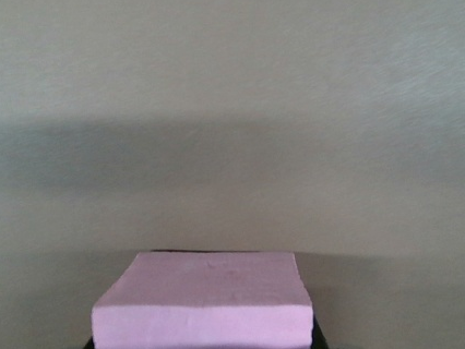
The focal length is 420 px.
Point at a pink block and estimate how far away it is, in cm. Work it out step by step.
Position in the image: (202, 333)
Edges: (93, 337), (310, 337)
Size in the image = 310 - 93 = 217 px
Physical size ~ 6.0 cm
Depth = focal length * physical size / size in the image = 420 * 6.0 / 217 = 11.6 cm
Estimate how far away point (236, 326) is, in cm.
11.3
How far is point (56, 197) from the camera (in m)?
0.178
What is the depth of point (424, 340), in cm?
17.1
